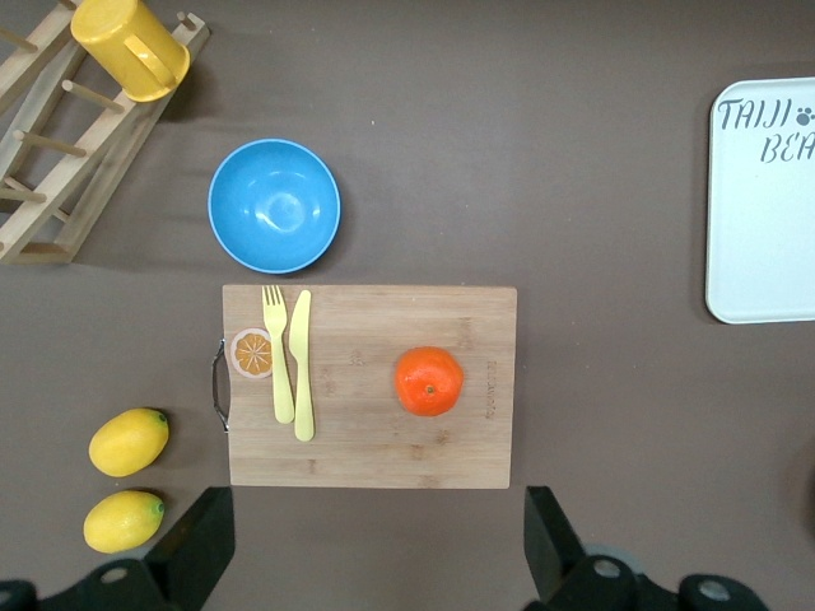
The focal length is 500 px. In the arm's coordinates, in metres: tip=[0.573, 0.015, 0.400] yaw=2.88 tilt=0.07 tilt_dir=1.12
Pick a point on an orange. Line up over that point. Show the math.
Orange: pixel (428, 381)
Going straight down, the gripper lands at: (406, 312)
Error right in the picture ≈ 0.023 m
Error up in the picture ≈ -0.062 m
Picture right, in the arm's axes = (cos(yaw), sin(yaw)) = (cos(2.88), sin(2.88)) = (-0.966, 0.259)
Picture up, in the arm's axes = (-sin(yaw), cos(yaw)) = (-0.259, -0.966)
Move = error right × picture right + error up × picture up = 0.023 × (-0.966, 0.259) + (-0.062) × (-0.259, -0.966) = (-0.006, 0.066) m
Goal = tip + move = (0.573, 0.015) + (-0.006, 0.066) = (0.567, 0.081) m
Length of the move = √((-0.006)² + 0.066²) = 0.066 m
Lined up already (within 0.02 m)? 0.066 ≥ 0.02, so no
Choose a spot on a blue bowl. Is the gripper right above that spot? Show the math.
Blue bowl: pixel (273, 191)
Going straight down, the gripper lands at: (406, 312)
Error right in the picture ≈ -0.140 m
Error up in the picture ≈ 0.134 m
Picture right, in the arm's axes = (cos(yaw), sin(yaw)) = (cos(2.88), sin(2.88)) = (-0.966, 0.259)
Picture up, in the arm's axes = (-sin(yaw), cos(yaw)) = (-0.259, -0.966)
Move = error right × picture right + error up × picture up = -0.140 × (-0.966, 0.259) + 0.134 × (-0.259, -0.966) = (0.101, -0.166) m
Goal = tip + move = (0.573, 0.015) + (0.101, -0.166) = (0.674, -0.151) m
Length of the move = √(0.101² + (-0.166)²) = 0.194 m
Lined up (within 0.02 m)? 0.194 ≥ 0.02, so no
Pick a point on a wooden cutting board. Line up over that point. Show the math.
Wooden cutting board: pixel (369, 444)
Going straight down, the gripper lands at: (406, 312)
Error right in the picture ≈ -0.045 m
Error up in the picture ≈ -0.154 m
Picture right, in the arm's axes = (cos(yaw), sin(yaw)) = (cos(2.88), sin(2.88)) = (-0.966, 0.259)
Picture up, in the arm's axes = (-sin(yaw), cos(yaw)) = (-0.259, -0.966)
Move = error right × picture right + error up × picture up = -0.045 × (-0.966, 0.259) + (-0.154) × (-0.259, -0.966) = (0.083, 0.137) m
Goal = tip + move = (0.573, 0.015) + (0.083, 0.137) = (0.656, 0.152) m
Length of the move = √(0.083² + 0.137²) = 0.160 m
Lined up already (within 0.02 m)? 0.160 ≥ 0.02, so no
